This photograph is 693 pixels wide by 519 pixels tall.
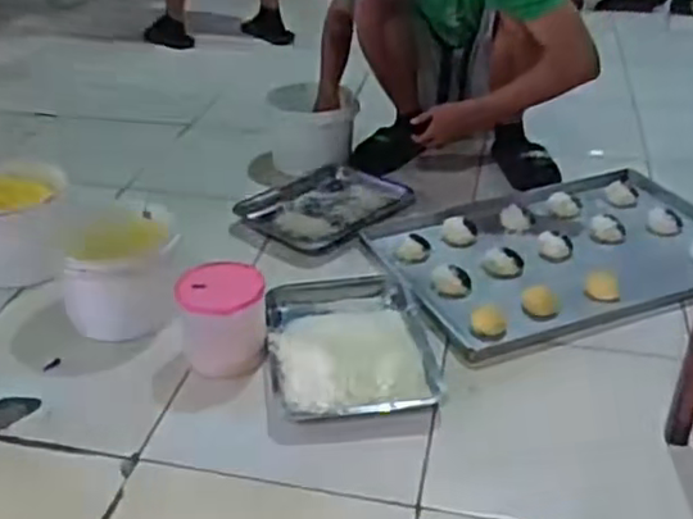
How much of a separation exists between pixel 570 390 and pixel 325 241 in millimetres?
631

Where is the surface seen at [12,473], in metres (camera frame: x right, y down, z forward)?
(-0.431, 0.276, 1.008)

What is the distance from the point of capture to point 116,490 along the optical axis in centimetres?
106.6

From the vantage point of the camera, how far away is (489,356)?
133.2cm

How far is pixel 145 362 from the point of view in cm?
133.0

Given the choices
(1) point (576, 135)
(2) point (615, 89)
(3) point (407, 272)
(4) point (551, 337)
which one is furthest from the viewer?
(2) point (615, 89)

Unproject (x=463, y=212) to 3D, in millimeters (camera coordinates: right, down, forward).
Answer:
(265, -107, 1793)

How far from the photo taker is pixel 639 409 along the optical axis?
1242 millimetres

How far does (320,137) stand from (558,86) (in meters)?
0.617

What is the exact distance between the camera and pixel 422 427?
1175mm

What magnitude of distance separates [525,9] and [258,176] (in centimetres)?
76.7

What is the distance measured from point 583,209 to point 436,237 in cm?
35.4

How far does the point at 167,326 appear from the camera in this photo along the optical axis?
1.370 metres

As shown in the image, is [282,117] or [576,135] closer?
[282,117]

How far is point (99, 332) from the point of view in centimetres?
134.9

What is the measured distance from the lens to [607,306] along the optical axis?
1.435 meters

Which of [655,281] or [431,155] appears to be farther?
[431,155]

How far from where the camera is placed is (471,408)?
124.9 cm

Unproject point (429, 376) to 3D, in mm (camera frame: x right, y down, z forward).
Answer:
(131, 184, 1248)

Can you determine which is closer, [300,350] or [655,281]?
[300,350]

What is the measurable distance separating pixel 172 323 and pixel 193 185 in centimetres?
120.8

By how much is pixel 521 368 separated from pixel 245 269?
0.475 meters

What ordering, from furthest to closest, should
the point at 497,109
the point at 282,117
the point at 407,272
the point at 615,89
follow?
the point at 615,89, the point at 282,117, the point at 497,109, the point at 407,272
